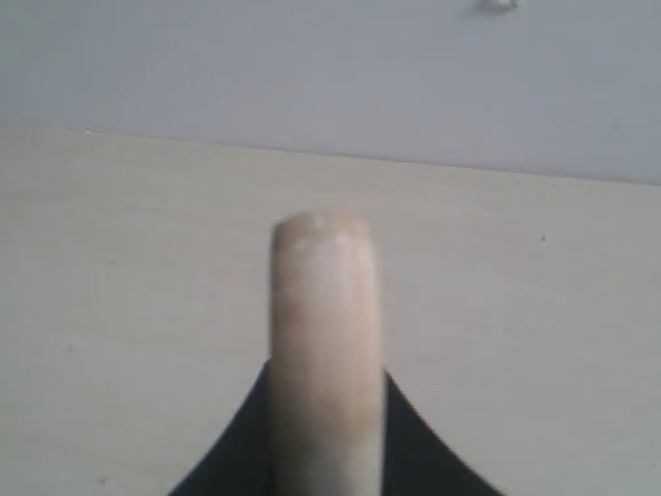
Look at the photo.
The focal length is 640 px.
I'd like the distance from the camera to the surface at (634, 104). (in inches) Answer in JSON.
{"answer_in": 16.7}
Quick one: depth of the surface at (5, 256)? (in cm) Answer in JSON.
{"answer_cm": 43.9}
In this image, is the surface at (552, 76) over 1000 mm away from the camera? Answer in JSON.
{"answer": false}
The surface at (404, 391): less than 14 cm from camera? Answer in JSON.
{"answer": false}
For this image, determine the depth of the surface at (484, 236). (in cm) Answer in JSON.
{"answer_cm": 42.5}
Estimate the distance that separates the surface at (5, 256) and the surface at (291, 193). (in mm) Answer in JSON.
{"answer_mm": 202}
